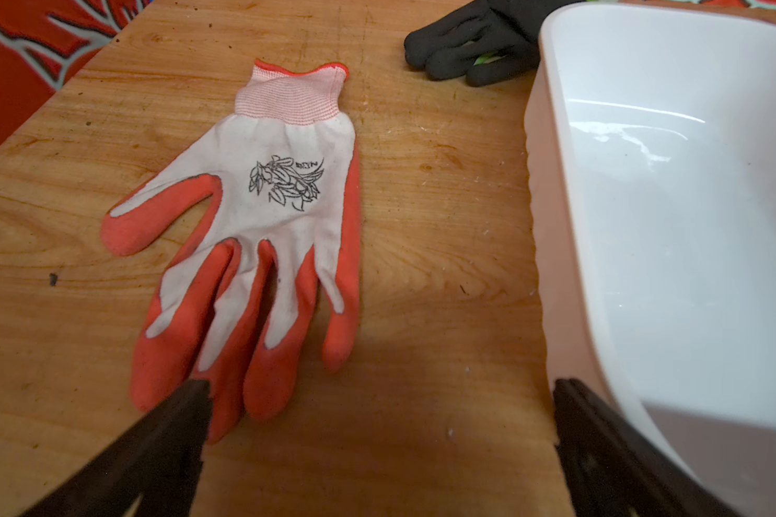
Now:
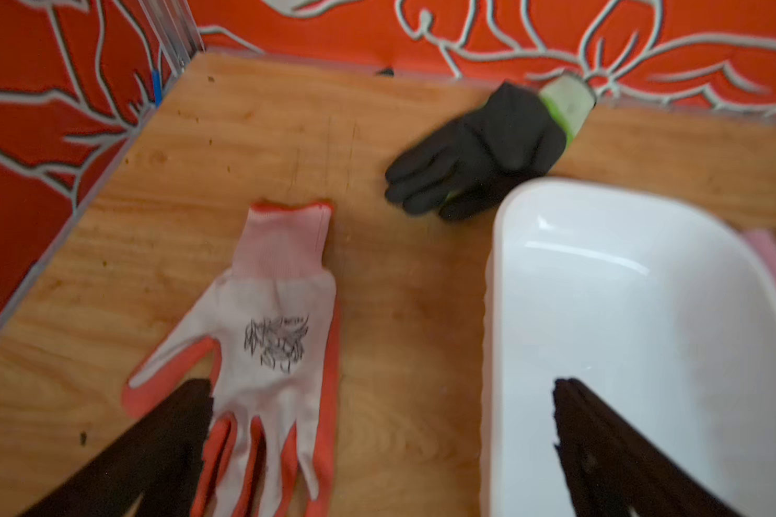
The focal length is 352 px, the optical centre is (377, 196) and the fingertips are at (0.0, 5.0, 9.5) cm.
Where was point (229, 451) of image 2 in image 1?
[232, 271]
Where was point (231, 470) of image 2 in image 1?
[235, 285]
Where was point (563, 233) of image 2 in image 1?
[606, 85]
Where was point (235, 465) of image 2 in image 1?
[240, 280]
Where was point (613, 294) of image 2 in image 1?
[669, 146]
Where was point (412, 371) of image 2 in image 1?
[446, 215]
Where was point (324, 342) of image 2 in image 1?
[344, 179]
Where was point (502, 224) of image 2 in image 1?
[551, 40]
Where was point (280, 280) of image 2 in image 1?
[290, 126]
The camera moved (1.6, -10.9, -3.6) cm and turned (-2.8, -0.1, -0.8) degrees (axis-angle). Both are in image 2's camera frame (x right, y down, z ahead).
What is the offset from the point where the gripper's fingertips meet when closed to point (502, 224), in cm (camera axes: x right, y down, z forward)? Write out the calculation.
In image 1: (551, 40)
Lens distortion: small
Corrected for the turn = (551, 40) rotated by (2.8, 0.1, 0.8) degrees = (558, 21)
Disparity in y = 21 - 224 = -203 px
Pixels from centre = 21 - 196 = -175 px
Depth = (focal length · move down - pixels from centre · move ahead) / disparity = (352 · (-10.9) - (-175) · (-3.6)) / (-203) = (-3836.8 - 630) / (-203) = -4466.8 / (-203) = 22.0 cm
Right of the camera = (x - centre x) · depth / focal length = (502 - 377) · 22.0 / 352 = 7.8 cm
Down from the camera = (y - centre y) · depth / focal length = (224 - 196) · 22.0 / 352 = 1.8 cm
From the fingertips = (right, down, depth) - fingertips = (7.8, 1.8, 22.0) - (0.0, 5.0, 9.5) = (7.8, -3.2, 12.5) cm
Would the fingertips close on that exact spot? no
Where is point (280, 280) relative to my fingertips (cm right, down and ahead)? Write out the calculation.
In image 1: (290, 126)
Lens distortion: small
Corrected for the turn = (290, 126) rotated by (2.8, 0.1, 0.8) degrees = (291, 107)
Disparity in y = 107 - 280 = -173 px
Pixels from centre = 107 - 196 = -89 px
Depth = (focal length · move down - pixels from centre · move ahead) / disparity = (352 · (-10.9) - (-89) · (-3.6)) / (-173) = (-3836.8 - 320.4) / (-173) = -4157.2 / (-173) = 24.0 cm
Right of the camera ≈ -6.6 cm
Down from the camera ≈ 5.4 cm
From the fingertips = (right, down, depth) - fingertips = (-6.6, 5.4, 24.0) - (0.0, 5.0, 9.5) = (-6.6, 0.4, 14.5) cm
Would the fingertips close on that exact spot? no
